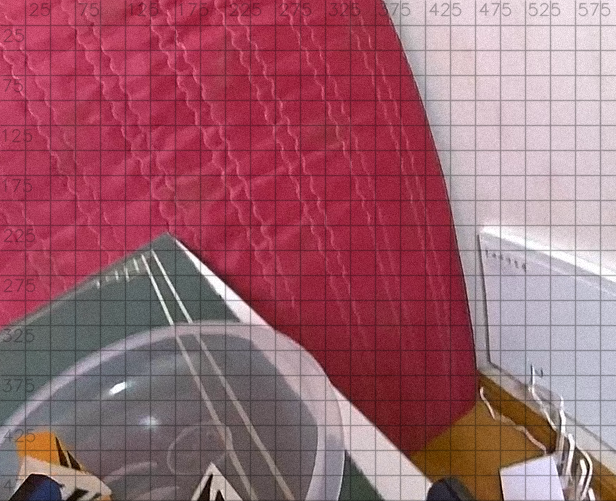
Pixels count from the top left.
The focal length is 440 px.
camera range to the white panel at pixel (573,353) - 66 cm
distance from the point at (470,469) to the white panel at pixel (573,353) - 38 cm
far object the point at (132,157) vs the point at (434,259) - the point at (434,259)
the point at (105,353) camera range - 26 cm
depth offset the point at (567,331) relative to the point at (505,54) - 9 cm
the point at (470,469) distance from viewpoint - 85 cm
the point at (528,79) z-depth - 56 cm
